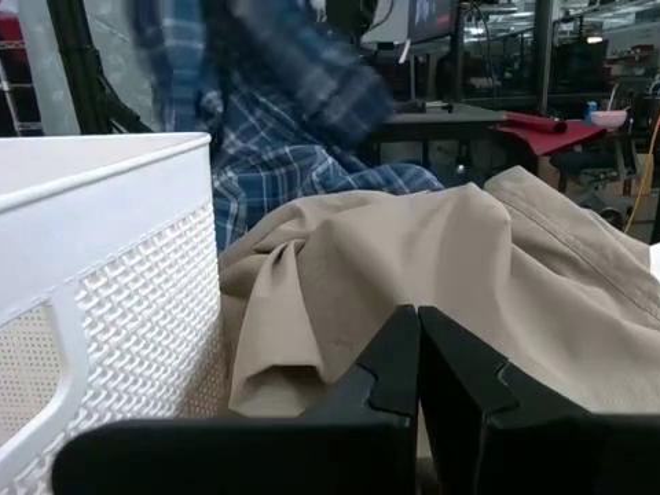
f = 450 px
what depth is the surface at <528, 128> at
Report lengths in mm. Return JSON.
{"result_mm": 2618}
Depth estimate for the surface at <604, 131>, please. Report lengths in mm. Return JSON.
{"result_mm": 2260}
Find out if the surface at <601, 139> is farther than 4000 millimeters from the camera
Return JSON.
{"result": false}
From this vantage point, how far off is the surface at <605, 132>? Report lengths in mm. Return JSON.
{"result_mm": 2265}
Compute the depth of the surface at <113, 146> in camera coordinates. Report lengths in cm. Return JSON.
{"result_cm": 20}
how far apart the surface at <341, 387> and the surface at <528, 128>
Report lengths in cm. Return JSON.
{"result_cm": 292}
